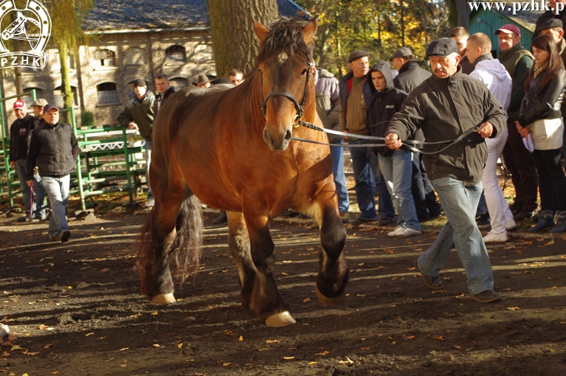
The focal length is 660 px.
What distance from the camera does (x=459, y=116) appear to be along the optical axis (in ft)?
17.9

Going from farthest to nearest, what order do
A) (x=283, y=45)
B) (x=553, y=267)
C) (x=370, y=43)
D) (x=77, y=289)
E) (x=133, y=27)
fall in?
1. (x=133, y=27)
2. (x=370, y=43)
3. (x=77, y=289)
4. (x=553, y=267)
5. (x=283, y=45)

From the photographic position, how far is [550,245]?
724cm

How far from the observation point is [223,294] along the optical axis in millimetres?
6571

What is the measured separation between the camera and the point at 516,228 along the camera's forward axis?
8123 mm

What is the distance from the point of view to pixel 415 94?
5.61 m

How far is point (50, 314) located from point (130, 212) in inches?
306

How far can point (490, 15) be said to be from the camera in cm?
3270

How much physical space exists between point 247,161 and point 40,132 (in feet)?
23.2

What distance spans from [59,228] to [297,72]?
7259mm

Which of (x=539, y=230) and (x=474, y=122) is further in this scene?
(x=539, y=230)

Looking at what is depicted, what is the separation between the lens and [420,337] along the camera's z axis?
4.59 m

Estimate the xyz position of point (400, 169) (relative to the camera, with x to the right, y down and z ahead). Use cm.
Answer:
(155, -25, 874)

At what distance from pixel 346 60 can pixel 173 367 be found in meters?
32.7

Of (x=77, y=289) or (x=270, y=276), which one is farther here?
(x=77, y=289)

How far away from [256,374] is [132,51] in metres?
43.0

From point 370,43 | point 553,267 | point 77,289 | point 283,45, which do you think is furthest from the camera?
point 370,43

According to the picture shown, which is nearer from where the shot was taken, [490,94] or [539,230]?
[490,94]

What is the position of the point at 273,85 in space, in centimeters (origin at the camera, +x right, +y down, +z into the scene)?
(-7, -73, 475)

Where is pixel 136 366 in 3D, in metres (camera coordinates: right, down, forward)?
(-1.03, 1.25, 4.63)

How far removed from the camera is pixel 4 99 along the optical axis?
608 inches

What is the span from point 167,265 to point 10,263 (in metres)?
3.75

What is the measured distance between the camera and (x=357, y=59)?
9.25 m
